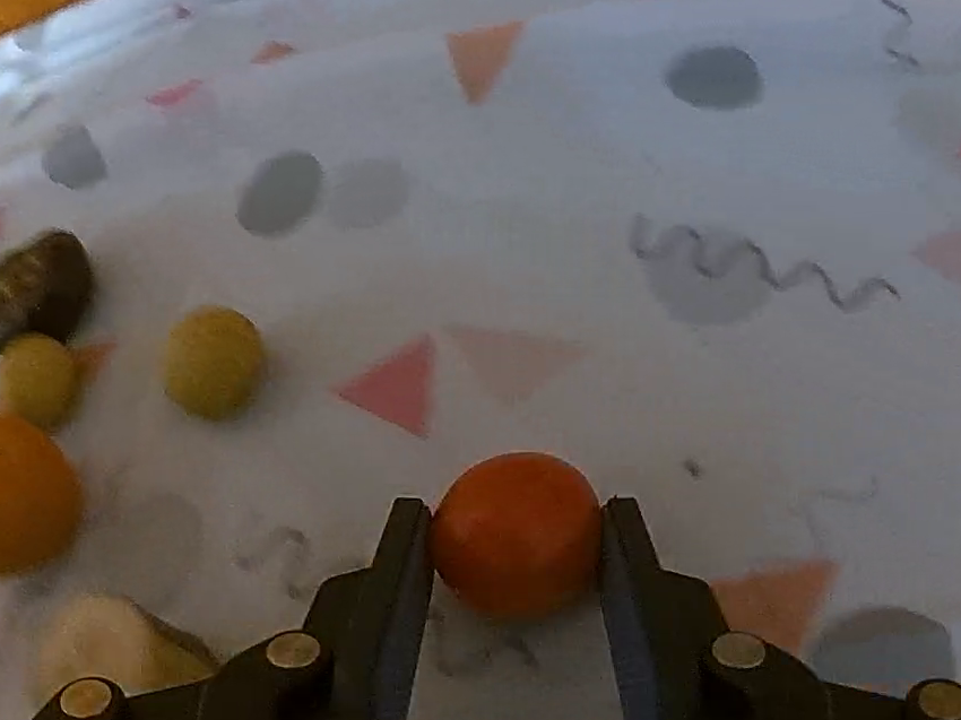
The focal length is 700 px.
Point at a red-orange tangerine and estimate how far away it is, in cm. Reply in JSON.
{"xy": [517, 549], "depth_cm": 10.5}
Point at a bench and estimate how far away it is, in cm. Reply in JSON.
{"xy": [754, 222], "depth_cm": 16.9}
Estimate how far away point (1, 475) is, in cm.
12.3
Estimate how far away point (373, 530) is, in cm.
13.6
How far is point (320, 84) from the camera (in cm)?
20.7
